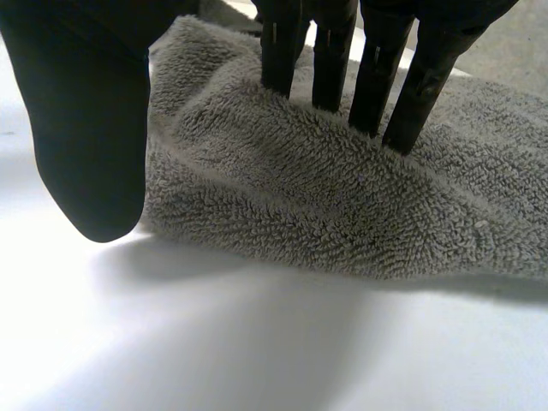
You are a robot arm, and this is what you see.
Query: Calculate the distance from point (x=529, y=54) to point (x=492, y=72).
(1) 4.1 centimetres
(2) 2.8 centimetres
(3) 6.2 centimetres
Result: 3
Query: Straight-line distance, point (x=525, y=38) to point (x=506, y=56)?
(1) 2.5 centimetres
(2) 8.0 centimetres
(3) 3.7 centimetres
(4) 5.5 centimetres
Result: 3
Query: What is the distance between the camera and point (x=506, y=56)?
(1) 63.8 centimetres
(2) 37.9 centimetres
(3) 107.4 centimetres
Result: 1
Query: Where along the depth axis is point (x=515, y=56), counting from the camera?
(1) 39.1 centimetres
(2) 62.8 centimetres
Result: 2
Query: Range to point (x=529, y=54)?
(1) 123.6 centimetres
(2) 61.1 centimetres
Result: 2
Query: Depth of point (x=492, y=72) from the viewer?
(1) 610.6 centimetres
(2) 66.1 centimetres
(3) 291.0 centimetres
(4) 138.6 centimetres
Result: 2
